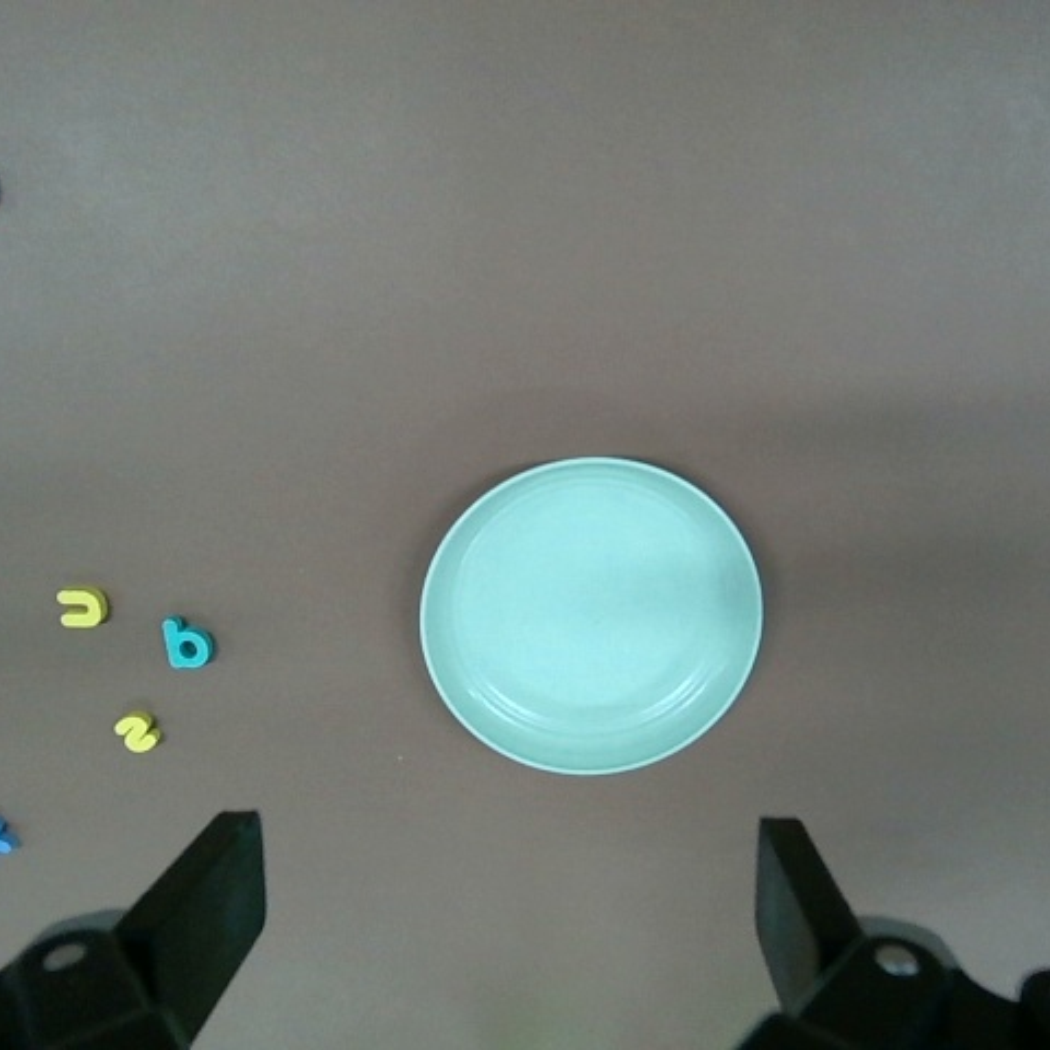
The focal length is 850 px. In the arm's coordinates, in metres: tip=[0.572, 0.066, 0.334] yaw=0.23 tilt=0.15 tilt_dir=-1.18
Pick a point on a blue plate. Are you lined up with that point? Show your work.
Blue plate: pixel (591, 624)
Going straight down, the gripper lands at: (534, 482)
Offset right in the image ≈ 0.032 m
Offset up in the image ≈ -0.091 m
Image right, in the arm's axes = (cos(yaw), sin(yaw)) = (cos(0.23), sin(0.23)) = (0.974, 0.228)
Image up, in the arm's axes = (-sin(yaw), cos(yaw)) = (-0.228, 0.974)
Move = offset right · image right + offset up · image up = 0.032 · (0.974, 0.228) + (-0.091) · (-0.228, 0.974) = (0.052, -0.081) m
New position = tip + move = (0.572, 0.066) + (0.052, -0.081) = (0.624, -0.015) m
Distance to move = √(0.052² + (-0.081)²) = 0.096 m
Lined up (within 0.02 m)? 0.096 ≥ 0.02, so no
